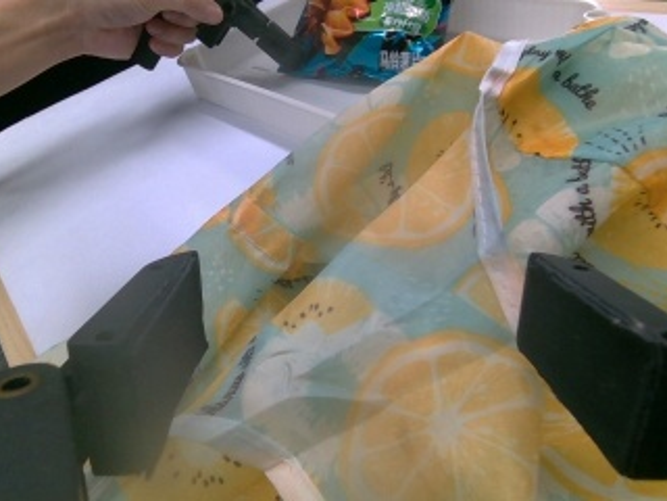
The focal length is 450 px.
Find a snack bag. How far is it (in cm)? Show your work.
Pixel: (365, 36)
Edges: (299, 40), (442, 40)
Span in pixels = 442 - 299 = 143 px
Physical span: about 12.3 cm
Depth = focal length * physical span / span in pixels = 450 * 12.3 / 143 = 38.7 cm
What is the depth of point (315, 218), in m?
0.18
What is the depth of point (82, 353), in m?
0.07
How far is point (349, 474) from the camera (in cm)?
10.2
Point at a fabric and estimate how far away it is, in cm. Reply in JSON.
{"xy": [567, 145], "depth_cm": 13.4}
